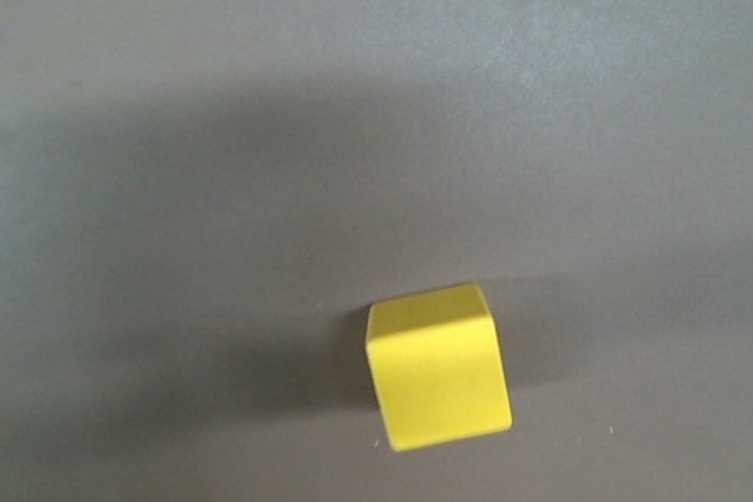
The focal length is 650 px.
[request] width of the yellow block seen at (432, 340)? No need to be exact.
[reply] It's about 5 cm across.
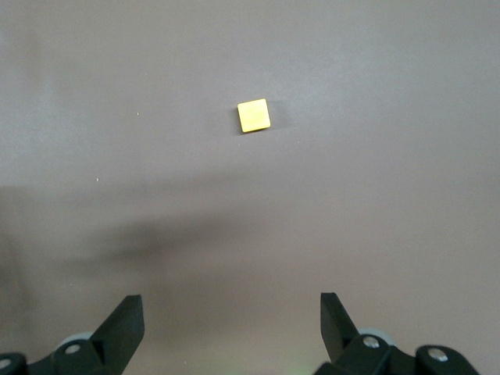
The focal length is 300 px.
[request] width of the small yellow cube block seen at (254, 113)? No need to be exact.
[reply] It's about 5 cm across.
